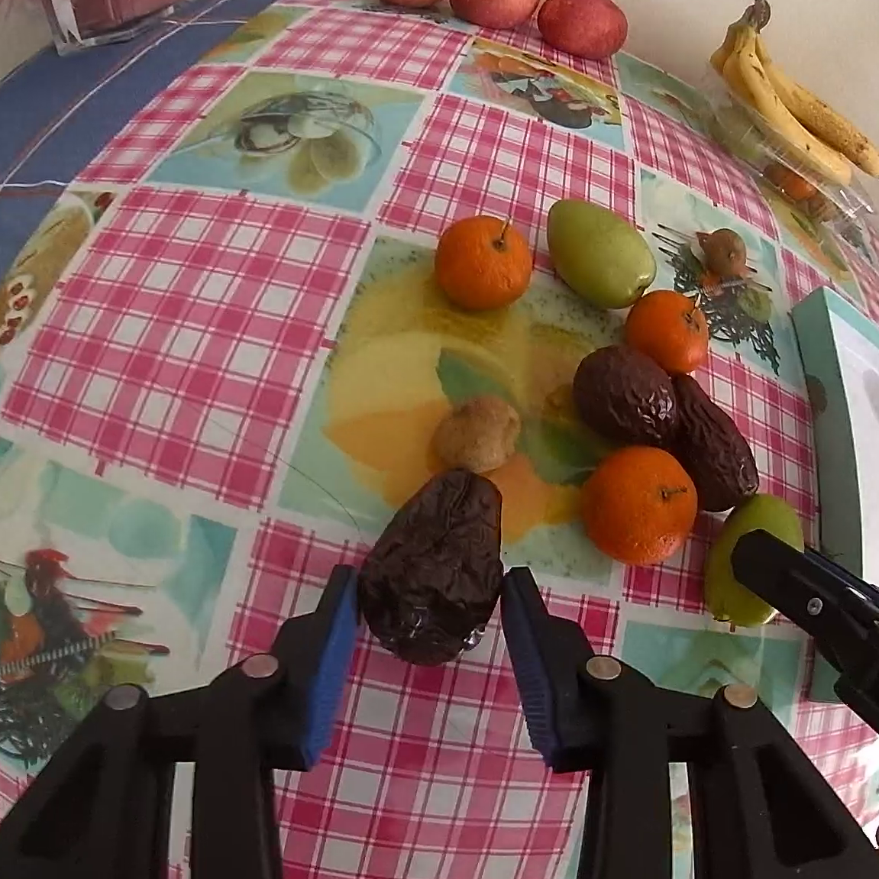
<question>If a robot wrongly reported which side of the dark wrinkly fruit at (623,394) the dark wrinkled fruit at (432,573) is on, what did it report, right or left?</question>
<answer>Right</answer>
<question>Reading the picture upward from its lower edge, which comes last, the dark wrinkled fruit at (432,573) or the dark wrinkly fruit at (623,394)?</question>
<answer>The dark wrinkly fruit</answer>
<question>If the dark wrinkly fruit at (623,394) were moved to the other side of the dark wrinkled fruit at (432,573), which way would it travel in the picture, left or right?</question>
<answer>Left</answer>
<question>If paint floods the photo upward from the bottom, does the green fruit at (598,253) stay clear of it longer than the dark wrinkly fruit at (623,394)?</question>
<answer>Yes</answer>
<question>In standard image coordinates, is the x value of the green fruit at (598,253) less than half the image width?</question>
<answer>No</answer>
